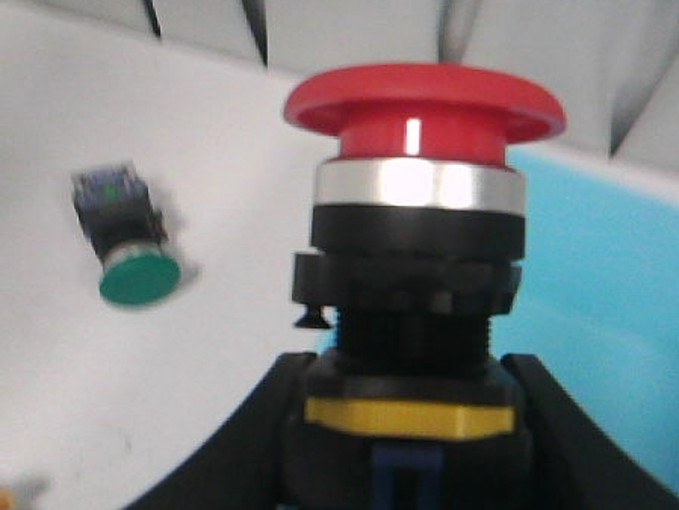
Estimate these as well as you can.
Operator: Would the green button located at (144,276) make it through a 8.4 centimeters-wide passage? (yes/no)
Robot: Yes.
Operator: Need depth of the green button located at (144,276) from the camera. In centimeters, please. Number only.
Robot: 36.7
